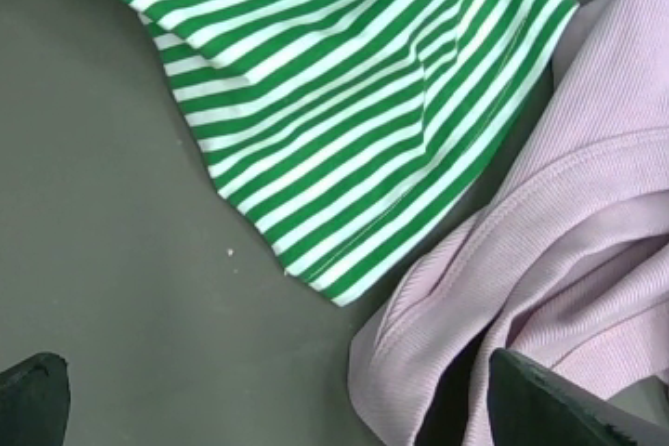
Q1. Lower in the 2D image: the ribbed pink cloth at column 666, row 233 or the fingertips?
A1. the fingertips

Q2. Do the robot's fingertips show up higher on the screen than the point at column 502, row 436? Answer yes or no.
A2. yes

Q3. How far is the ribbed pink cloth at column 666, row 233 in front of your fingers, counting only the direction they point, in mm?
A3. 109

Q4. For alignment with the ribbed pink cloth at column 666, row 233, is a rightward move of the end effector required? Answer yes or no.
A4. yes

